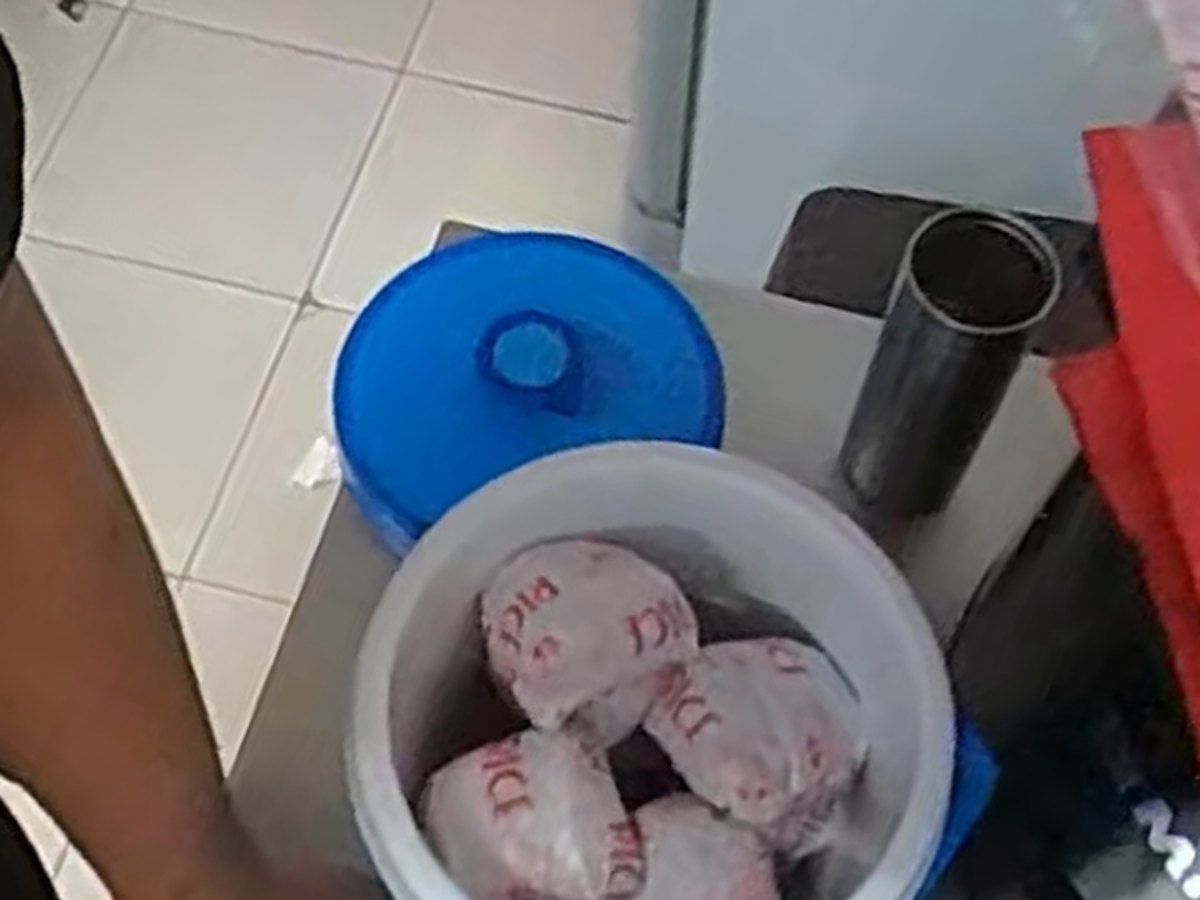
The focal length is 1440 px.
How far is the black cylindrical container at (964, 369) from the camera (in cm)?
73.4
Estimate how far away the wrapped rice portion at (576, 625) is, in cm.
56.1
